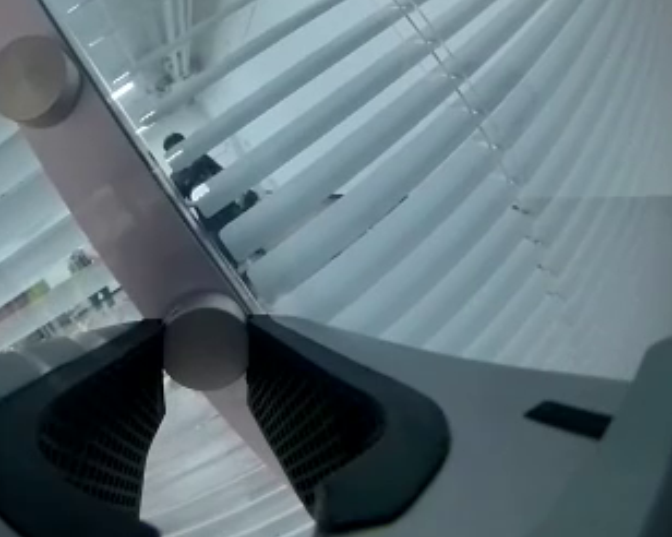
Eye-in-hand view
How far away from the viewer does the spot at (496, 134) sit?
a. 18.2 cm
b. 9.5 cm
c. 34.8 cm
a. 18.2 cm

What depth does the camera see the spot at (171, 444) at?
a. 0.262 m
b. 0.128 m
b. 0.128 m

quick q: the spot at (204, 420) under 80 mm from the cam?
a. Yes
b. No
b. No

